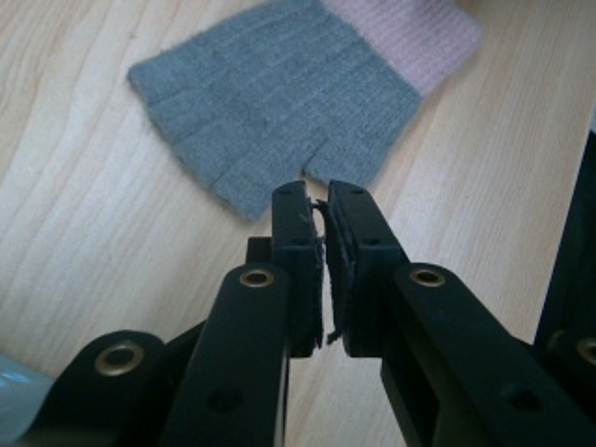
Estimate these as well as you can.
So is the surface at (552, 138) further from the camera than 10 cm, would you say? Yes
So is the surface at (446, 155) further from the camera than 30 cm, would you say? No
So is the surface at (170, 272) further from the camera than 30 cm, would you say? No
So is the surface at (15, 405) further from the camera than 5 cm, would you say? Yes
